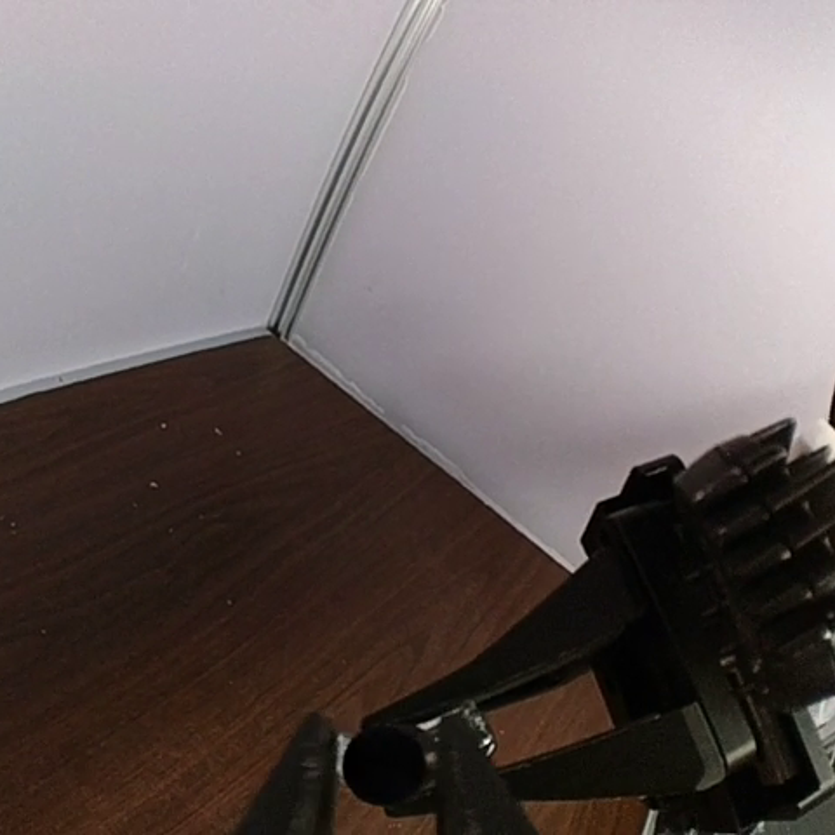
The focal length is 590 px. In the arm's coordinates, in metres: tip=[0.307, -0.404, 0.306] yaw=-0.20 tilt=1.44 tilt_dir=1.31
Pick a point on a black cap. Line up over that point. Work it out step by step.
Black cap: at (383, 764)
Going straight down, the gripper lands at: (387, 738)
Offset right in the picture ≈ 0.000 m
Offset up in the picture ≈ -0.005 m
Picture right, in the arm's axes = (cos(yaw), sin(yaw)) = (cos(-0.20), sin(-0.20)) = (0.980, -0.199)
Picture up, in the arm's axes = (-sin(yaw), cos(yaw)) = (0.199, 0.980)
Move = offset right * picture right + offset up * picture up = 0.000 * (0.980, -0.199) + (-0.005) * (0.199, 0.980) = (-0.001, -0.005) m
Goal = tip + move = (0.307, -0.404) + (-0.001, -0.005) = (0.306, -0.409) m
Length of the move = sqrt((-0.001)^2 + (-0.005)^2) = 0.005 m
Already lined up (within 0.02 m)? 0.005 < 0.02, so yes
